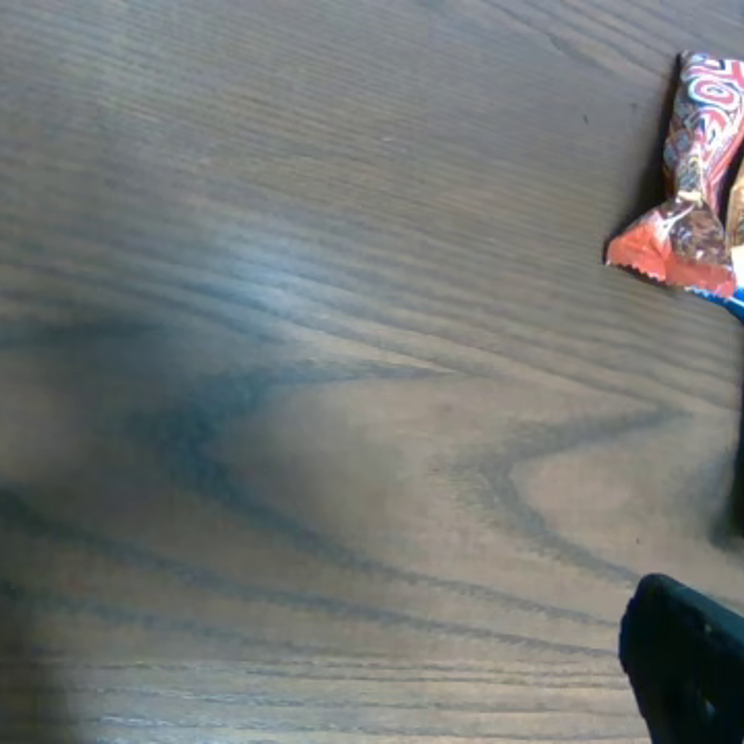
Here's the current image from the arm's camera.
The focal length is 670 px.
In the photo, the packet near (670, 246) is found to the right of the gripper.
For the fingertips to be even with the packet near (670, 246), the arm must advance 21 centimetres.
